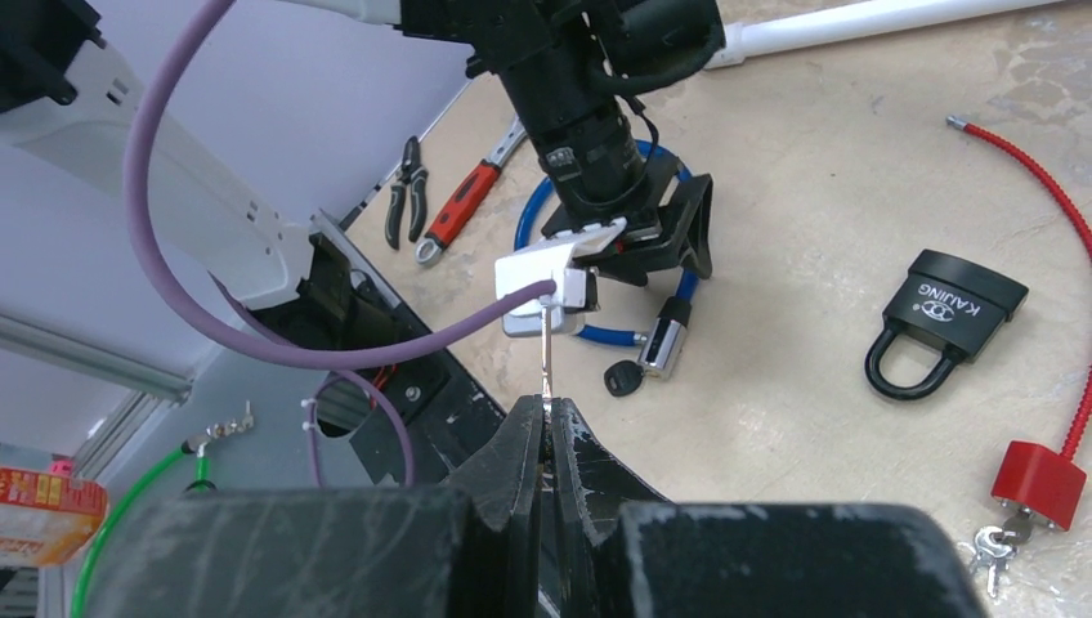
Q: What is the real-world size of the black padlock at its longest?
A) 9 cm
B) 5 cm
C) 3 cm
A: A) 9 cm
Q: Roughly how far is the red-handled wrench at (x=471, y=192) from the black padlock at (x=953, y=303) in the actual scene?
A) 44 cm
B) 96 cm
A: A) 44 cm
